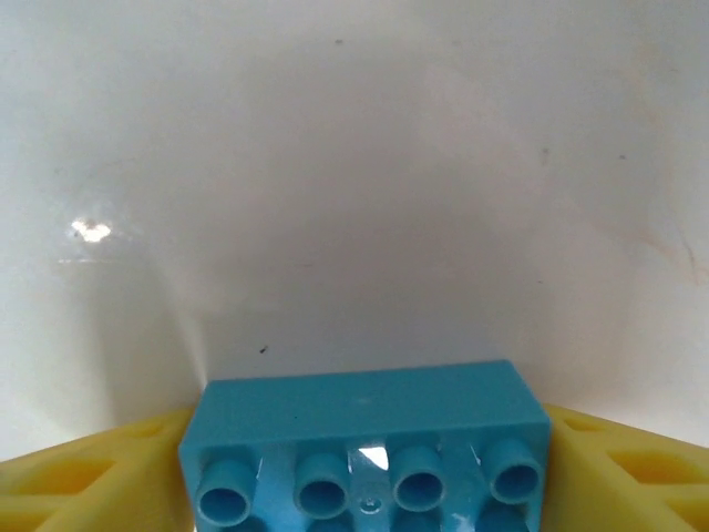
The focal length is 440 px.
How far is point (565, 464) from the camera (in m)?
0.07
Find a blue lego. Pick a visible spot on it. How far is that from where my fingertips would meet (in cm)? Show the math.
Where the fingertips would meet: at (362, 427), depth ≈ 9.4 cm
Blue lego: at (366, 405), depth ≈ 7.9 cm
Ahead = object depth - fingertip depth = 7.9 - 9.4 = -1.5 cm
Right of the fingertips ≈ 0.0 cm
Down from the fingertips ≈ -0.9 cm
Distance = √(ahead² + right² + down²) = √((-1.5)² + 0.0² + (-0.9)²) = 1.7 cm
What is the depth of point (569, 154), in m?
0.08
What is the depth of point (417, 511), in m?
0.07
